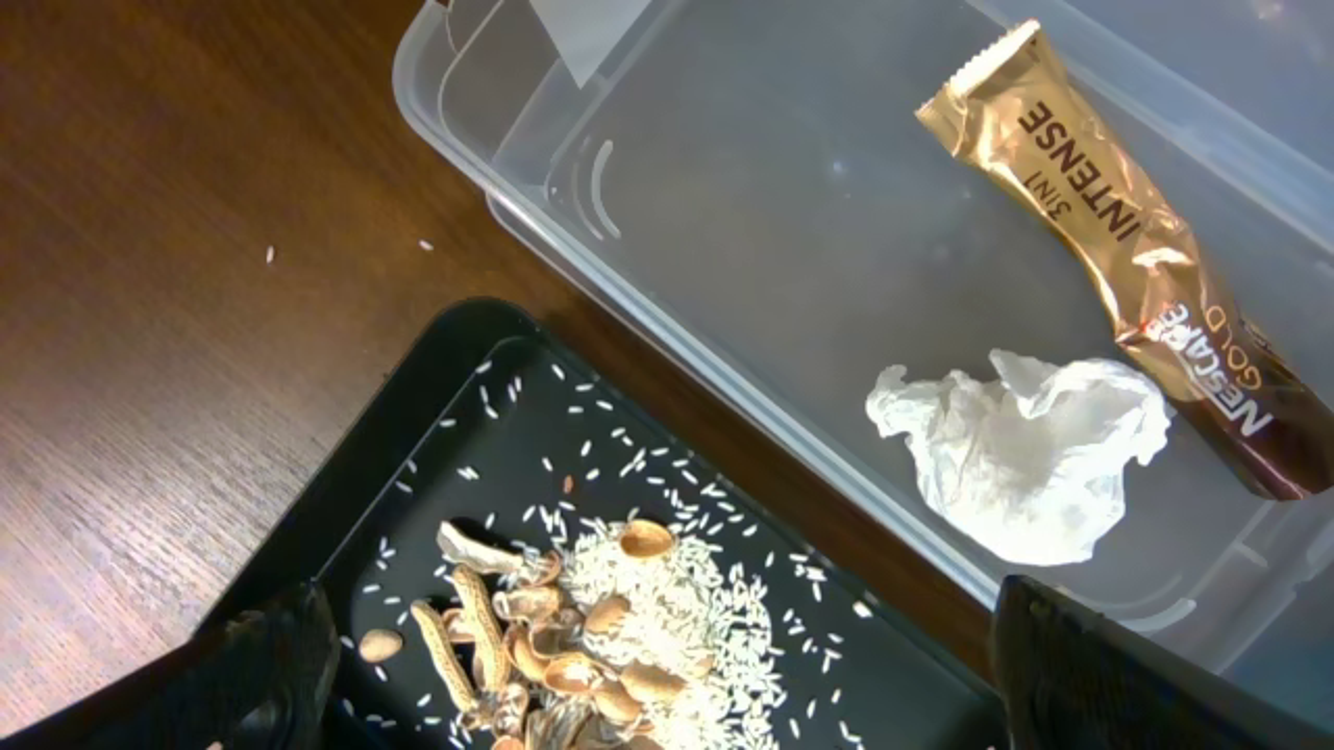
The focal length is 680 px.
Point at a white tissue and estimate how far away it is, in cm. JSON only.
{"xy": [1026, 440], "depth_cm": 20.2}
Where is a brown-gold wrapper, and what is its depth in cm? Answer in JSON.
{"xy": [1007, 115], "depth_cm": 22.8}
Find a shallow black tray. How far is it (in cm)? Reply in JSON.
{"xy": [382, 496], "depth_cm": 27.7}
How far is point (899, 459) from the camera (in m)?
0.256
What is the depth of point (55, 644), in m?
0.290
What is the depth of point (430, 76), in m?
0.177
